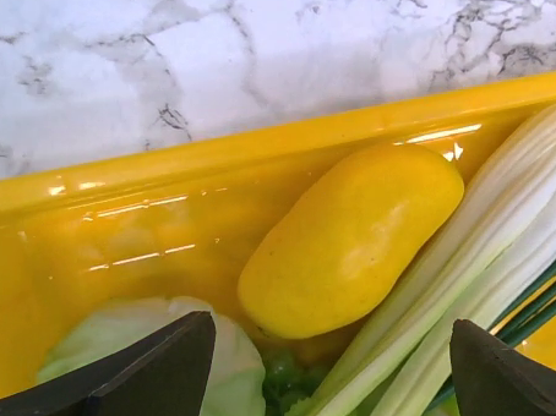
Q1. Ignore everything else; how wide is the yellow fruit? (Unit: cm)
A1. 5.7 cm or so.

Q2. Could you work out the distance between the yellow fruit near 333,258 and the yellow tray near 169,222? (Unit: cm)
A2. I get 9.3 cm.

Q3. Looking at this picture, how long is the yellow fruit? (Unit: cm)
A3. I'd put the yellow fruit at 11.4 cm.

